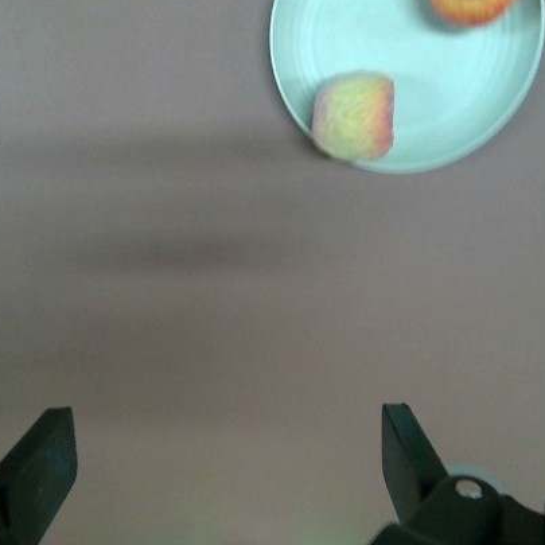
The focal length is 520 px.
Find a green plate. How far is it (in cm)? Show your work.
Pixel: (350, 10)
Edges: (271, 35), (544, 35)
Span in the image = 544 - 271 = 273 px
Actual span ≈ 22.8 cm
Depth = focal length * actual span / span in the image = 520 * 22.8 / 273 = 43.4 cm
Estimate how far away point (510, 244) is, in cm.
49.4
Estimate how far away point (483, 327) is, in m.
0.520
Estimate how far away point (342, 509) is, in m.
0.594
